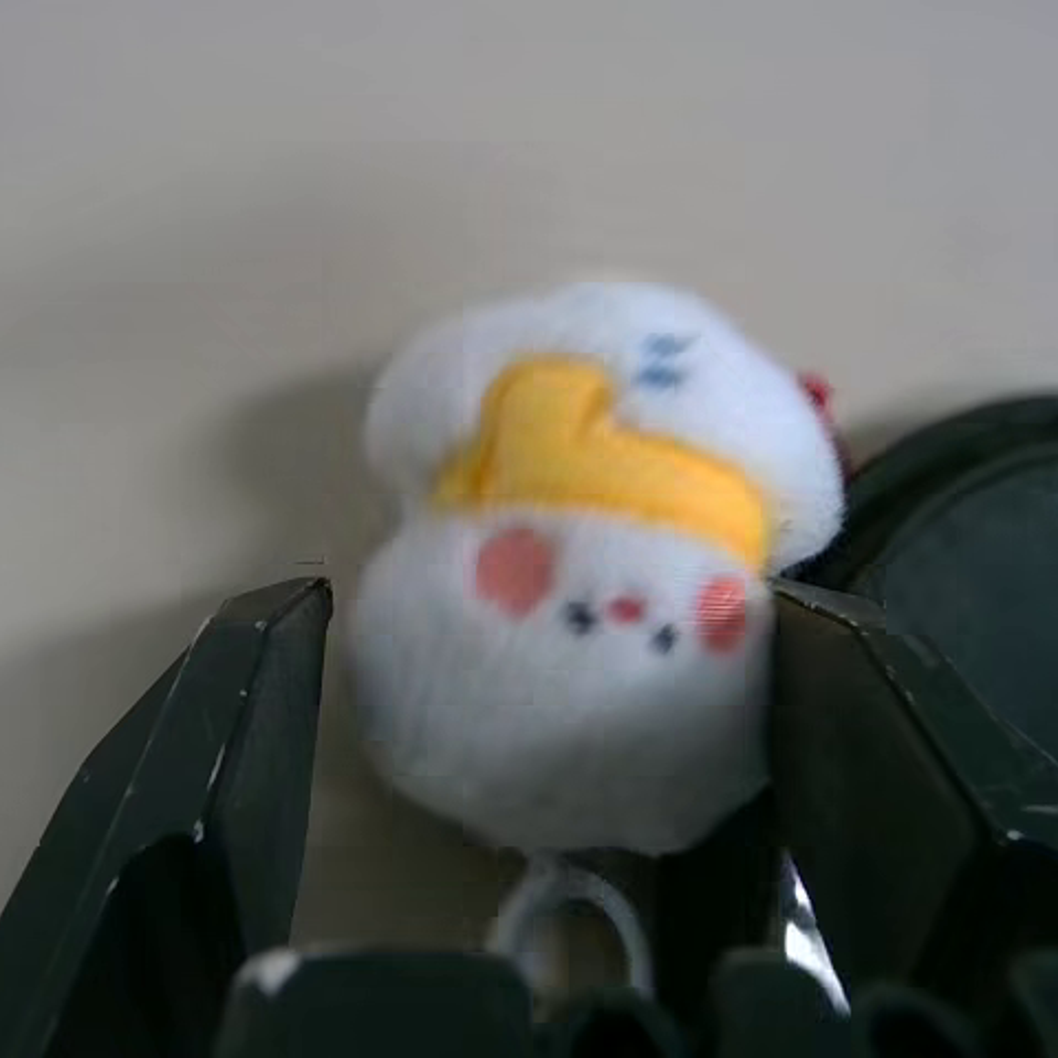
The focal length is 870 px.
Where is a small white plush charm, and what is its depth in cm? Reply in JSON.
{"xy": [583, 642], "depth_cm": 8.5}
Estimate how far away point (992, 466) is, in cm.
11.9
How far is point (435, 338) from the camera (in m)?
0.103
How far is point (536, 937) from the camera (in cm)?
9.9
